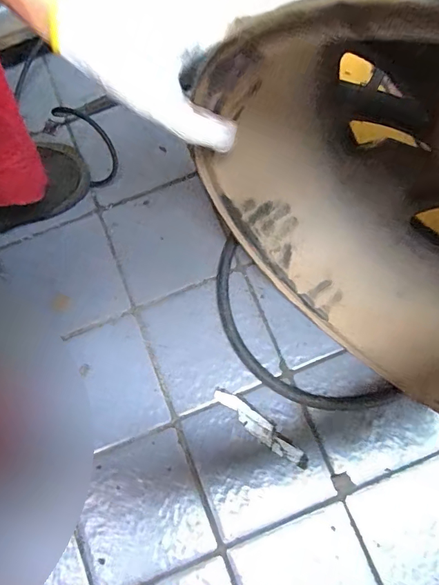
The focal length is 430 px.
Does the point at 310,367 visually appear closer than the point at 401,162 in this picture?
No

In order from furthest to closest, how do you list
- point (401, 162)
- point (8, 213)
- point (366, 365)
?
point (8, 213), point (366, 365), point (401, 162)

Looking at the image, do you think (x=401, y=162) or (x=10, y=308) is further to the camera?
(x=10, y=308)

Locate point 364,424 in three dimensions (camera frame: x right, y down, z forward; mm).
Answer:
(173, 158, 516)

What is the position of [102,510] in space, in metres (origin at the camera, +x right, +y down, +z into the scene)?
(-0.138, 0.257, 0.509)

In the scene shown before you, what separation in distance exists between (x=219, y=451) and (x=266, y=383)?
0.324ft

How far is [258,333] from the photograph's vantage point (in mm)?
553

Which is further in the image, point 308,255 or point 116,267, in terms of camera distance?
point 116,267

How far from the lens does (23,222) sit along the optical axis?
59.3 centimetres

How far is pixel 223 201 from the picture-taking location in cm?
43.8

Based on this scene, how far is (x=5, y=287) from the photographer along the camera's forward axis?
58.0cm

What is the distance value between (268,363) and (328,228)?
0.591 ft

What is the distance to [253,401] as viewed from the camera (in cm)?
53.5

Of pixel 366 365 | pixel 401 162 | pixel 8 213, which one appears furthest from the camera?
pixel 8 213

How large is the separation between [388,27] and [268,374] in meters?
0.43

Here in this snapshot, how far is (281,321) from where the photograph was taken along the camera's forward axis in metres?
0.56

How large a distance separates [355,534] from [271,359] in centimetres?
21.8

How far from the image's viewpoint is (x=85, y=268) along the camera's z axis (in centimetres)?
58.3

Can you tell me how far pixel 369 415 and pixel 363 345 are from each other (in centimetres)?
8.3

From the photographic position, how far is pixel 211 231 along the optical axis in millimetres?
576

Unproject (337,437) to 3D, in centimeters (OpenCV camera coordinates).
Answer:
(14.1, 17.3, 51.7)

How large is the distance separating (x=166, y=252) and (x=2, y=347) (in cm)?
24.2

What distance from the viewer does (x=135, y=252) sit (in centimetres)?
58.3
